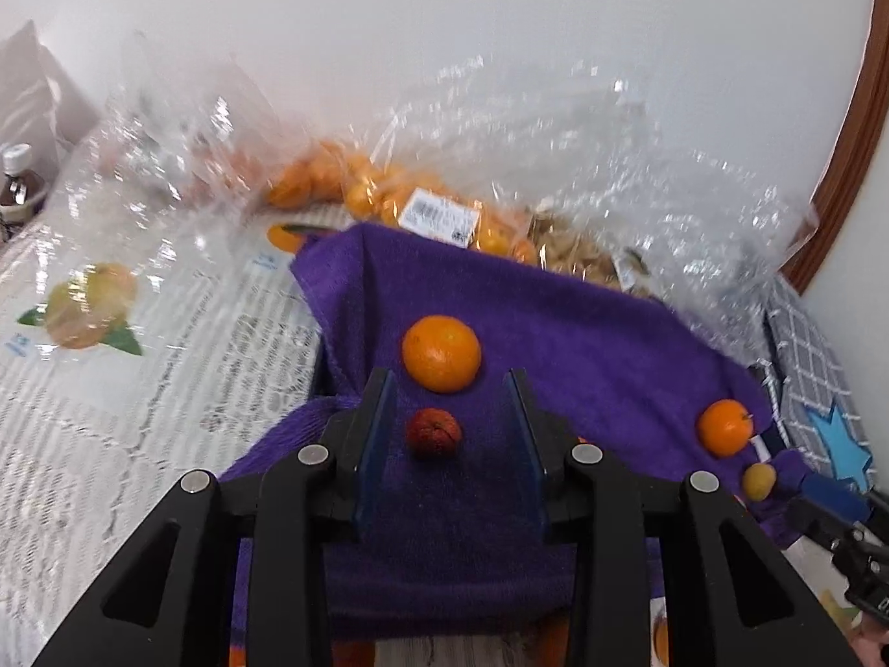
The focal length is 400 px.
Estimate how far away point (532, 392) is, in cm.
10.5
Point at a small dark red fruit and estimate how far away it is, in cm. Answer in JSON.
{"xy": [433, 432], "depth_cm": 15.9}
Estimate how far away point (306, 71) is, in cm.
33.7
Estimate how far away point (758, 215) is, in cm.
24.4
